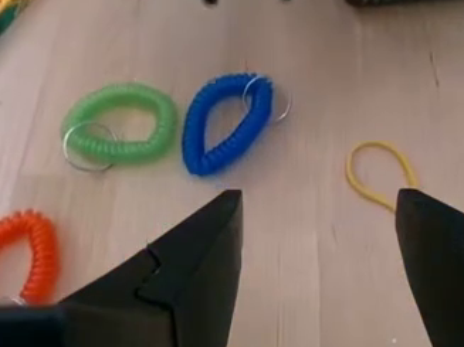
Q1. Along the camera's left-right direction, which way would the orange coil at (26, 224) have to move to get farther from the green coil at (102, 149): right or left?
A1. Left.

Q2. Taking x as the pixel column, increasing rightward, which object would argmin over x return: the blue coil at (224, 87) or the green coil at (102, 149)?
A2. The green coil.

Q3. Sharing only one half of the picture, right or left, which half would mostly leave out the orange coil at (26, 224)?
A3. Right.

